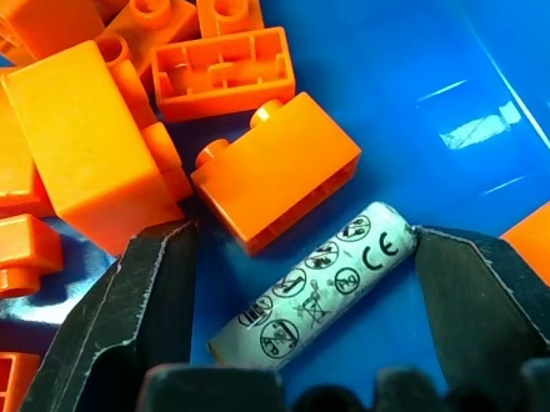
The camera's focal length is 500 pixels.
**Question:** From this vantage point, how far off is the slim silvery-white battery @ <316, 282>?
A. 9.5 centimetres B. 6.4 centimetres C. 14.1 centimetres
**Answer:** A

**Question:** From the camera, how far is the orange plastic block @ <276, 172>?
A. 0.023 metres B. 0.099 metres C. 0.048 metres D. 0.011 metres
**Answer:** B

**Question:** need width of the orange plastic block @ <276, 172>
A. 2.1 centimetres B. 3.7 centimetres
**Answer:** A

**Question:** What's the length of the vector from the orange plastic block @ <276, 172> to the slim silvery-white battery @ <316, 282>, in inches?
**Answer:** 0.9 inches

